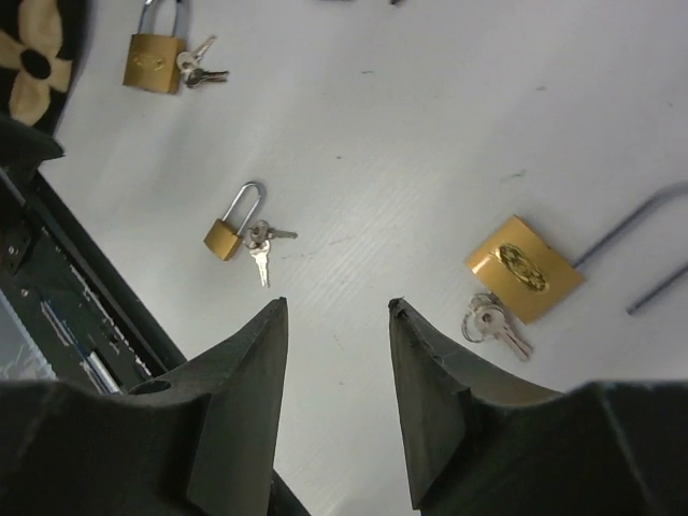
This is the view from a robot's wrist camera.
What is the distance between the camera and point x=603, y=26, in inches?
10.1 in
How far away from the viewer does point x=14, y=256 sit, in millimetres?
506 mm
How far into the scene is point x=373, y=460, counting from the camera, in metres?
0.324 m
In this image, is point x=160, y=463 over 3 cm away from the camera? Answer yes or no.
yes
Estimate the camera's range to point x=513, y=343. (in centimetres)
27.7 cm
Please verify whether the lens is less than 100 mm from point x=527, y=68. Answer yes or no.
no
